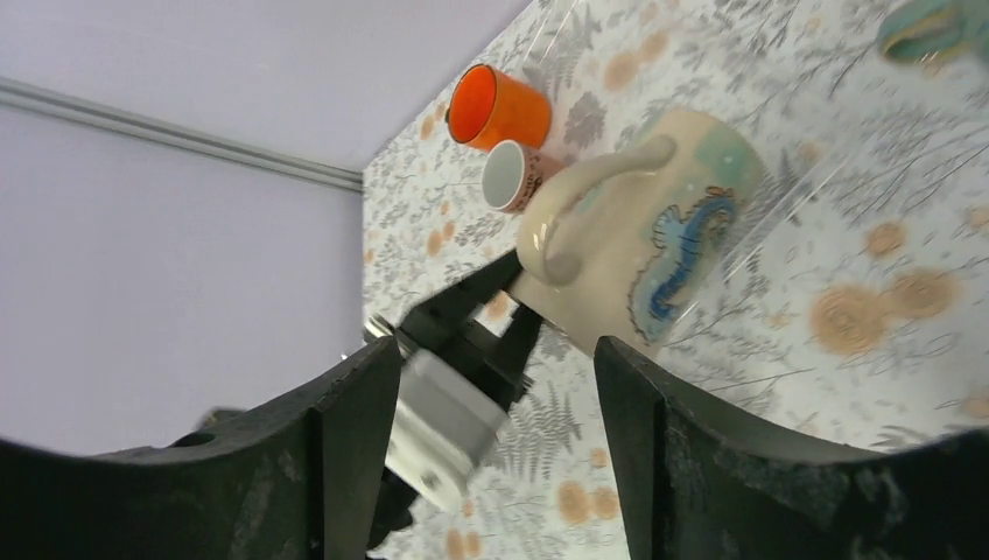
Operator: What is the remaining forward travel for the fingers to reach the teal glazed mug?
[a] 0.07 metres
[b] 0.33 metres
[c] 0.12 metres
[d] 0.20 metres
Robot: d
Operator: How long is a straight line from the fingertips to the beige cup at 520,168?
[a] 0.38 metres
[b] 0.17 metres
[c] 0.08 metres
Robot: a
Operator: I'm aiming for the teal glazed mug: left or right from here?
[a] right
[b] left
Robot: a
